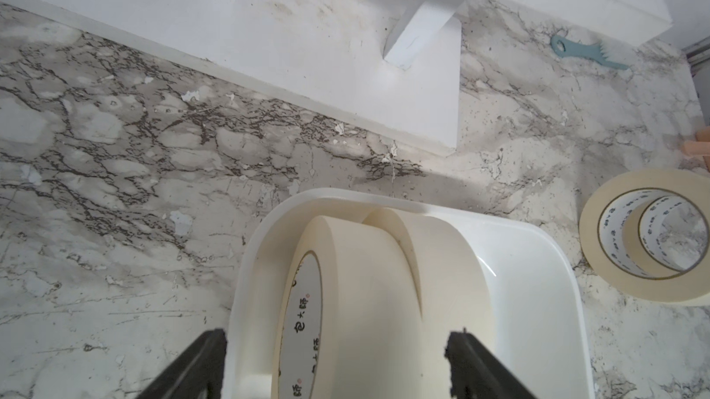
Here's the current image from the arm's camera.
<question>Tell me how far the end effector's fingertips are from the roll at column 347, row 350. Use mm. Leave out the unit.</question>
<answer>6</answer>
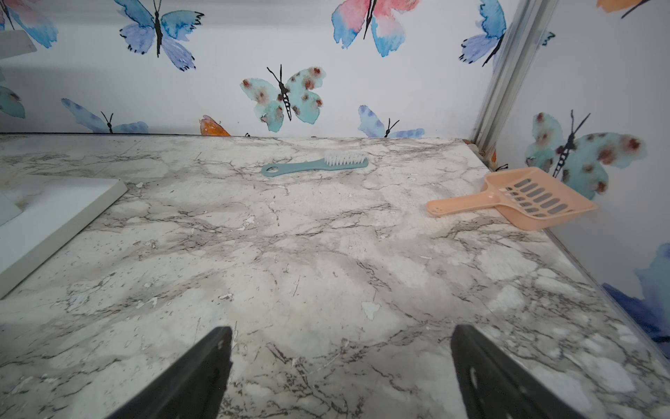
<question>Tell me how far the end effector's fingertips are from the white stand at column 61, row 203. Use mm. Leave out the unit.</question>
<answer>359</answer>
